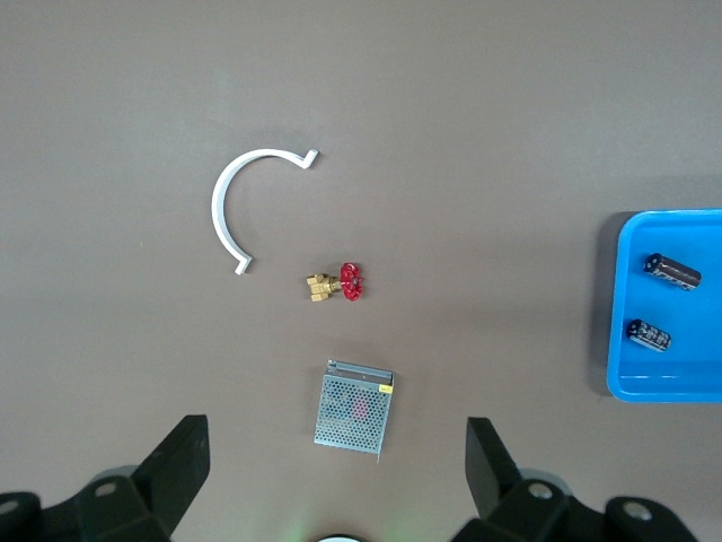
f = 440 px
1. The gripper should point straight at the red-handled brass valve seen at [322, 285]. How far must it move in each in-plane direction? Round it.
For a straight-on approach to the red-handled brass valve seen at [322, 285], shift the end effector 2 in to the left and 0 in up.
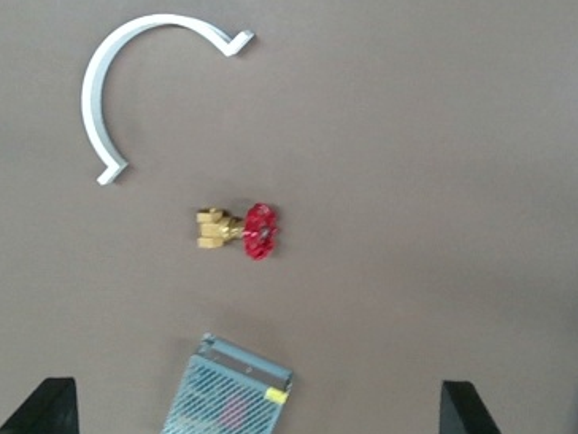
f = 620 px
2. The gripper should point straight at the white curved clip seen at [231, 46]. How far must it move in each in-plane direction? Round it.
For a straight-on approach to the white curved clip seen at [231, 46], shift the end effector 2 in to the left and 6 in up.
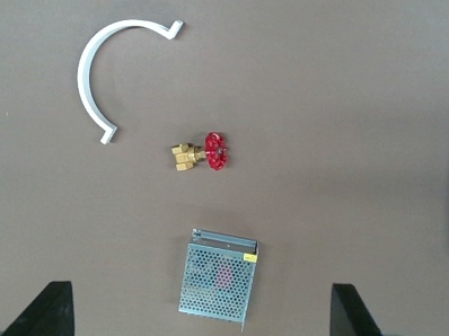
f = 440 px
3. The gripper should point straight at the red-handled brass valve seen at [186, 153]. How far must it move in each in-plane direction? Round it.
For a straight-on approach to the red-handled brass valve seen at [186, 153], shift the end effector 2 in to the left and 0 in up.
